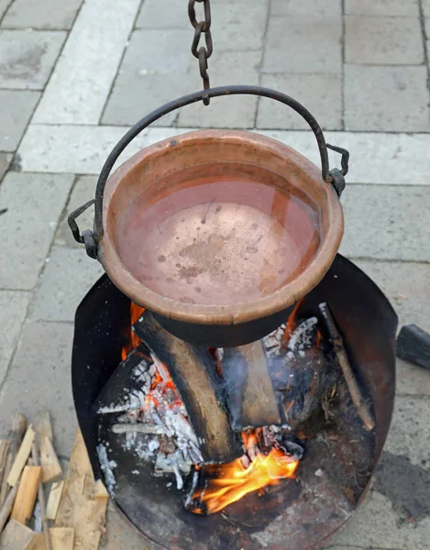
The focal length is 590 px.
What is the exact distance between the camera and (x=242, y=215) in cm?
202

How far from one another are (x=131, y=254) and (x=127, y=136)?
41 centimetres

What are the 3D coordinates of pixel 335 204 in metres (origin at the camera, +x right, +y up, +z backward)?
(0.36, 0.21, -1.77)

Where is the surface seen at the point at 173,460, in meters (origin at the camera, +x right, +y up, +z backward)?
(-0.16, -0.73, -2.32)

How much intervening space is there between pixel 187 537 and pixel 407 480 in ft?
3.13

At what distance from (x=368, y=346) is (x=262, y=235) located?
2.32 feet

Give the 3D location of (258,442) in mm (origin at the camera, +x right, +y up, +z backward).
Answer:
(170, -662, -2326)

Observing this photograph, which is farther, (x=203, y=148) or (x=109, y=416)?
(x=109, y=416)

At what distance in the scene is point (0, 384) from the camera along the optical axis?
9.33 ft

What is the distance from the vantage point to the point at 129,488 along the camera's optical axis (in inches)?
89.0

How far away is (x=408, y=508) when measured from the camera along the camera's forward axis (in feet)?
7.77

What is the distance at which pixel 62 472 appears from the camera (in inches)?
101

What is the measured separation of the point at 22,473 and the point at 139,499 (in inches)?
24.1

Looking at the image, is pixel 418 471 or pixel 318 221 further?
pixel 418 471

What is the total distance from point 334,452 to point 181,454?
1.97ft

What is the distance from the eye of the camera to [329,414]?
2365 mm

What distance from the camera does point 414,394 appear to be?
2678 millimetres

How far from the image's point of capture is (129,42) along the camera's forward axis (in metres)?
4.57

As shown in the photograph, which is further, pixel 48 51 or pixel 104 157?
pixel 48 51

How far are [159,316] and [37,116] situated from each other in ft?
9.21

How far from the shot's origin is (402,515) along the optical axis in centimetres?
236

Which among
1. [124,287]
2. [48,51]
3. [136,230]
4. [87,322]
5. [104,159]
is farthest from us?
[48,51]

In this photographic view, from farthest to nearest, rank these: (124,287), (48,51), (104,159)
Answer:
(48,51), (104,159), (124,287)
